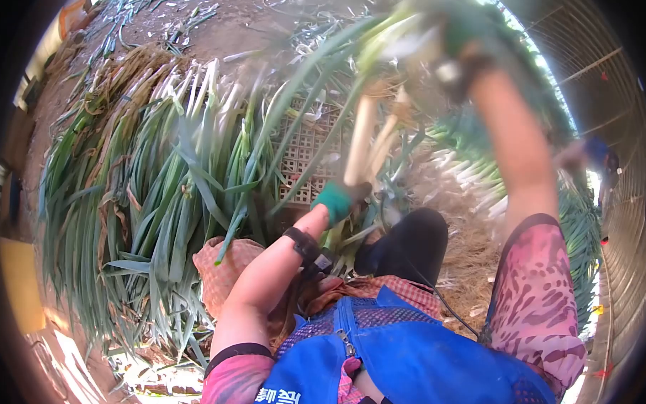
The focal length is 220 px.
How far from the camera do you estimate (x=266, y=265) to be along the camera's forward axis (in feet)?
1.015

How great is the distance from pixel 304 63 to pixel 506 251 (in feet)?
3.979

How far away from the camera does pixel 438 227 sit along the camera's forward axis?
19.63 inches

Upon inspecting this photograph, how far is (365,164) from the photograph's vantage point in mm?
415

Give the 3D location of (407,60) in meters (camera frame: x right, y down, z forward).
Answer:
(0.132, -0.227, 0.277)

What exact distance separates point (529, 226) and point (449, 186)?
0.780 m

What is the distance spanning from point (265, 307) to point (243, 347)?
10.2 centimetres

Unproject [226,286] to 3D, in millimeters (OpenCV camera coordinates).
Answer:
(-167, 142, 328)

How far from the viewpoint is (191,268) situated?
0.464m

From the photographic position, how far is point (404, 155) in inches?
39.65

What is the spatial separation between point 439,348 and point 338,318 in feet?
0.445

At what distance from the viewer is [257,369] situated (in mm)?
173

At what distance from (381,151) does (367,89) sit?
0.127 m

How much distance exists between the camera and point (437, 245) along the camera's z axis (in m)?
0.494

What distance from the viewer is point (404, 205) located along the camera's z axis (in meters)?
1.012

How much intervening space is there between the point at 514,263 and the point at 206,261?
460 millimetres

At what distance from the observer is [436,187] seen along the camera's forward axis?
0.899 m

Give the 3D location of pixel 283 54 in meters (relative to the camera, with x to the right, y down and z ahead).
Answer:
(-0.213, -0.781, 0.955)
